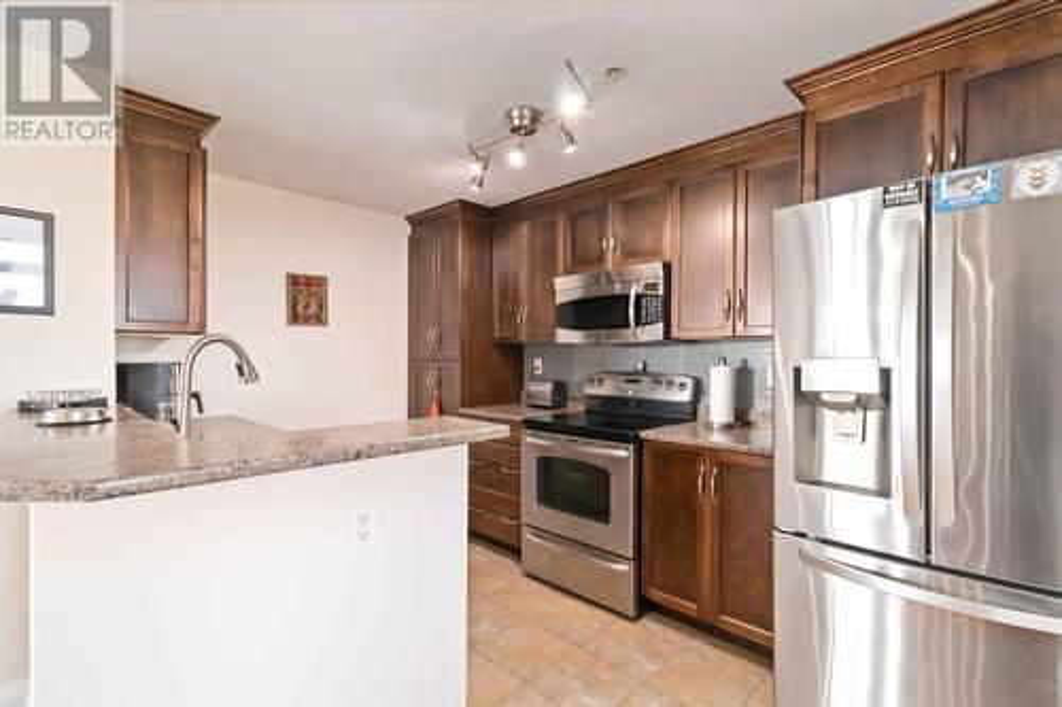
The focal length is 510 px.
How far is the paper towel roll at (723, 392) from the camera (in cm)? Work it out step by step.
Opposite edges: (722, 357), (721, 428)
Physical size: about 36.0 cm
Size in the image = sqrt((722 - 721)^2 + (428 - 357)^2) = 71 px
Distance from the camera = focal length * physical size / size in the image = 510 * 36.0 / 71 = 258.6 cm
